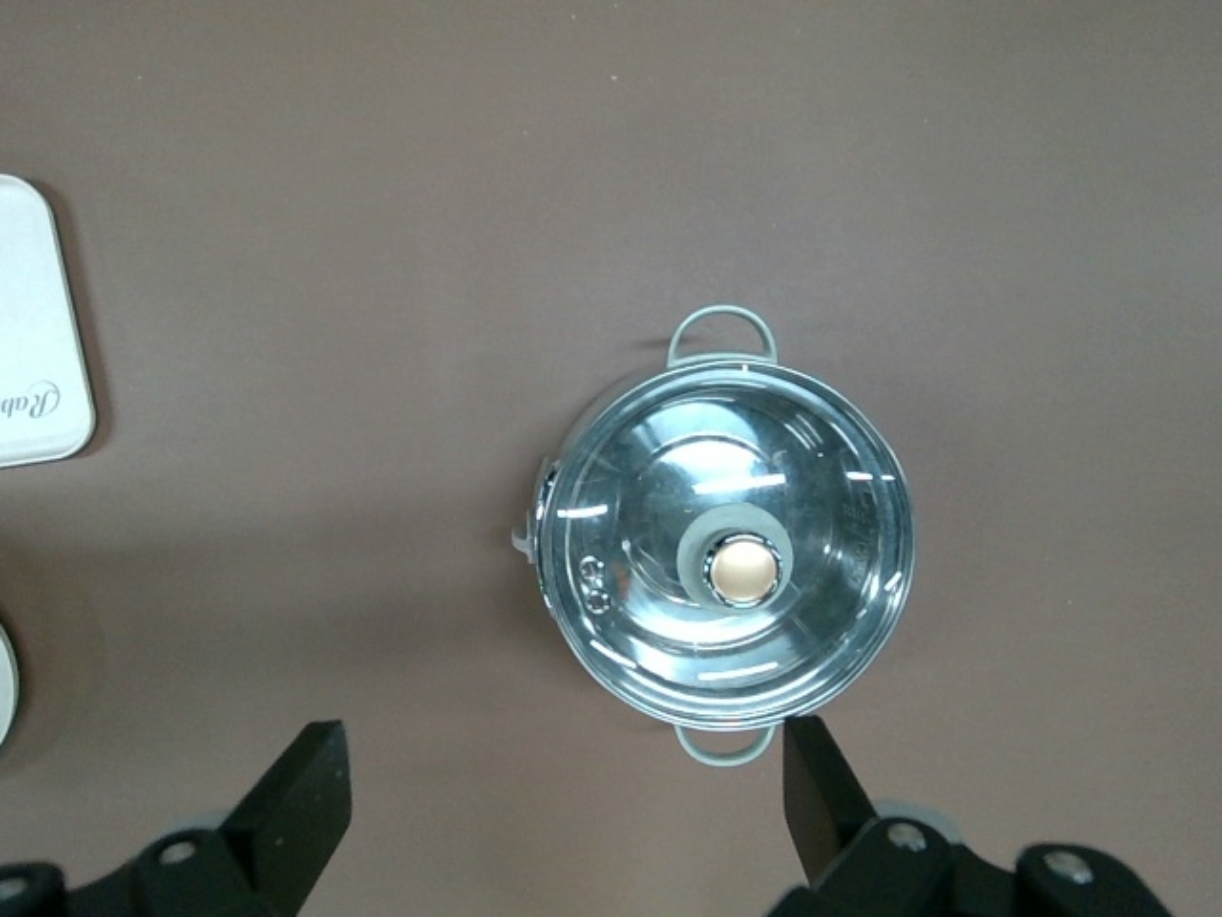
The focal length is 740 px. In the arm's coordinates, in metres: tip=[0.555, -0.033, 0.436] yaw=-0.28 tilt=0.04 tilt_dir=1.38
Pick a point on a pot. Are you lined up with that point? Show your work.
Pot: at (715, 539)
Going straight down, the gripper lands at: (597, 507)
Gap right in the picture ≈ 0.069 m
Gap up in the picture ≈ -0.006 m
Picture right, in the arm's axes = (cos(yaw), sin(yaw)) = (cos(-0.28), sin(-0.28)) = (0.961, -0.276)
Picture up, in the arm's axes = (-sin(yaw), cos(yaw)) = (0.276, 0.961)
Move = gap right × picture right + gap up × picture up = 0.069 × (0.961, -0.276) + (-0.006) × (0.276, 0.961) = (0.065, -0.025) m
Target = tip + move = (0.555, -0.033) + (0.065, -0.025) = (0.620, -0.058) m
Length of the move = √(0.065² + (-0.025)²) = 0.070 m
Lined up (within 0.02 m)? 0.070 ≥ 0.02, so no
